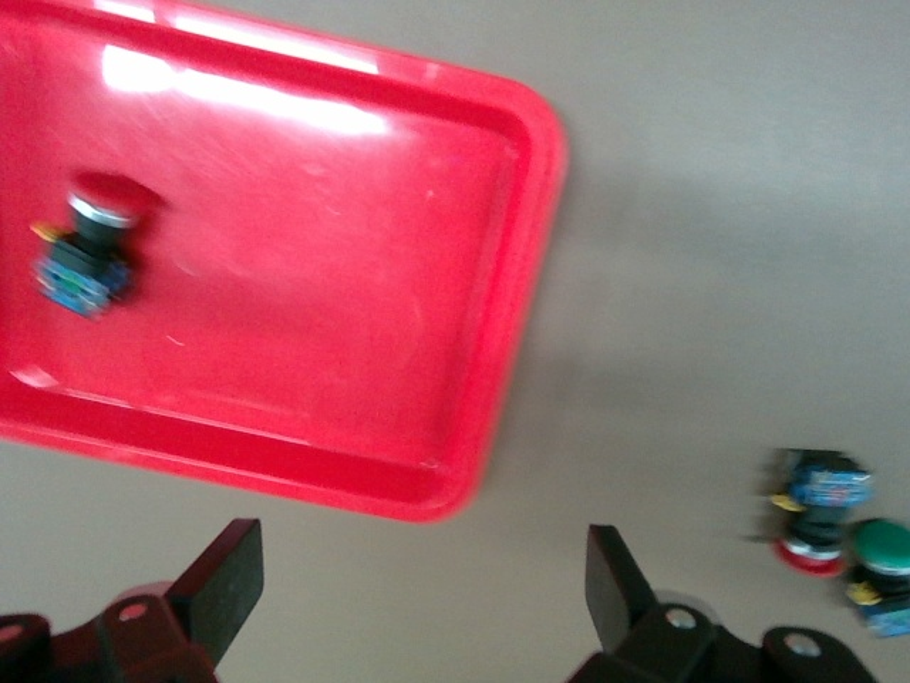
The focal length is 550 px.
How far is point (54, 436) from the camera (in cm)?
34.1
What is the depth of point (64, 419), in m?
0.349
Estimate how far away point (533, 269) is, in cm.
29.6
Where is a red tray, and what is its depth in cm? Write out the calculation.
Pixel: (310, 345)
Endpoints: (203, 478), (293, 30)
Apparent span = √((293 - 203)² + (478 - 30)²) = 457 px
Actual span ≈ 26.3 cm
Distance = focal length × actual span / apparent span = 550 × 26.3 / 457 = 31.7 cm
